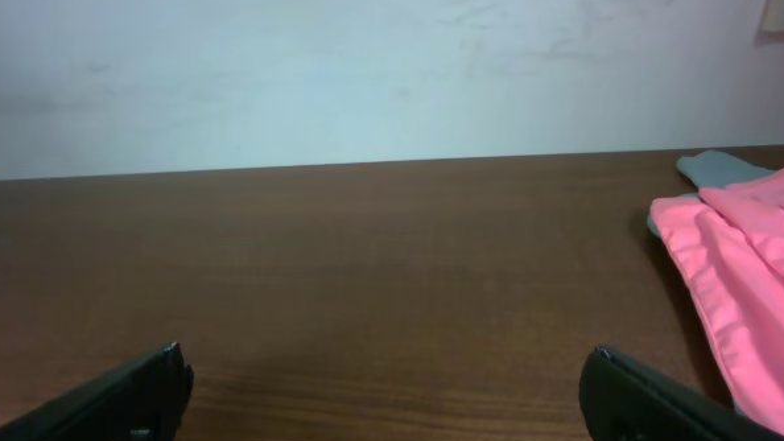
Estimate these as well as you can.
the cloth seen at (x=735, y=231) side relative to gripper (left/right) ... right
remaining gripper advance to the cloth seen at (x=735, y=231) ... 0.23 meters
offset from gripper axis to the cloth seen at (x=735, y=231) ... right 0.28 meters; down 0.09 meters
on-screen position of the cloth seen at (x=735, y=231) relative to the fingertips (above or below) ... above
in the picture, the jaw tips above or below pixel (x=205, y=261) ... below
